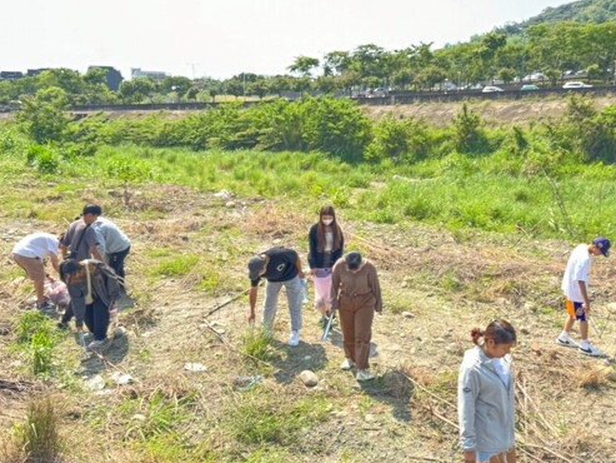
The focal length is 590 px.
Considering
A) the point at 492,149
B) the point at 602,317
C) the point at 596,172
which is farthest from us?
the point at 492,149

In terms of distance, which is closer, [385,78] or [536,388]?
[536,388]

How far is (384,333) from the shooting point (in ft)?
21.2

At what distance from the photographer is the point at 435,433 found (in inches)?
179

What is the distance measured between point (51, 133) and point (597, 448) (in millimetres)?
31185

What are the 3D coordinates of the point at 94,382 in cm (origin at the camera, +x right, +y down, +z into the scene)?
(-194, 137, 551)

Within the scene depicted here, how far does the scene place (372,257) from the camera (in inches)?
373

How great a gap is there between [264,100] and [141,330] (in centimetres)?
3199

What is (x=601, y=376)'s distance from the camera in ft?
17.0

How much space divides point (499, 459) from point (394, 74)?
4292 cm

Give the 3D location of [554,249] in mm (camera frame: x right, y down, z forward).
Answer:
(4385, 322, 10328)

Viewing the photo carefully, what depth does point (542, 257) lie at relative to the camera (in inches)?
383

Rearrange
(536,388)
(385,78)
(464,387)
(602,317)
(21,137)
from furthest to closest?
(385,78)
(21,137)
(602,317)
(536,388)
(464,387)

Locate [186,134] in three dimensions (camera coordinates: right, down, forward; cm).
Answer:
(-660, -530, 3266)

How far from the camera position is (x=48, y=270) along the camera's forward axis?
8.43 m

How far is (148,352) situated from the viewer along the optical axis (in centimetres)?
612

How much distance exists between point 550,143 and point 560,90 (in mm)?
9668

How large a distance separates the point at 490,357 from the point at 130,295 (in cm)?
560

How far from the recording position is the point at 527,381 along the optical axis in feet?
17.0

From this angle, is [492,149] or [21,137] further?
[21,137]

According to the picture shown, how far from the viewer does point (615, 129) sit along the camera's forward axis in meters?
20.1

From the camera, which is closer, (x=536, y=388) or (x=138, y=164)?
(x=536, y=388)

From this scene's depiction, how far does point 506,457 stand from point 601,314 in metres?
4.66
